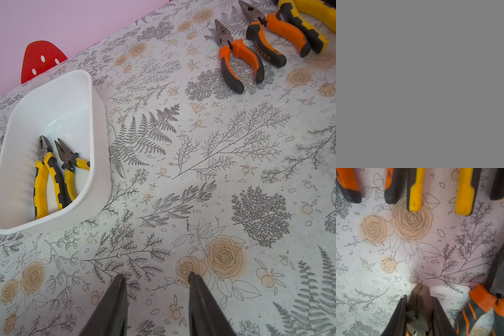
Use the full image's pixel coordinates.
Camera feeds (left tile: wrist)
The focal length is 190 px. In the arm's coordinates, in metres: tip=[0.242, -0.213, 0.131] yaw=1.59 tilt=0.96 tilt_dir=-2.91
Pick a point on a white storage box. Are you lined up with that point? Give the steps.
White storage box: pixel (63, 99)
Spot straight below the gripper: (194, 277)
Offset right in the image ≈ -0.216 m
Offset up in the image ≈ 0.272 m
Image right, in the arm's axes = (cos(yaw), sin(yaw)) = (cos(1.59), sin(1.59)) = (-0.019, 1.000)
Image up, in the arm's axes = (-sin(yaw), cos(yaw)) = (-1.000, -0.019)
Move = offset right × image right + offset up × image up = -0.216 × (-0.019, 1.000) + 0.272 × (-1.000, -0.019) = (-0.268, -0.221) m
Goal = tip + move = (0.242, -0.213) + (-0.268, -0.221) = (-0.026, -0.434) m
Distance to move = √((-0.268)² + (-0.221)²) = 0.347 m
Lined up (within 0.02 m)? 0.347 ≥ 0.02, so no
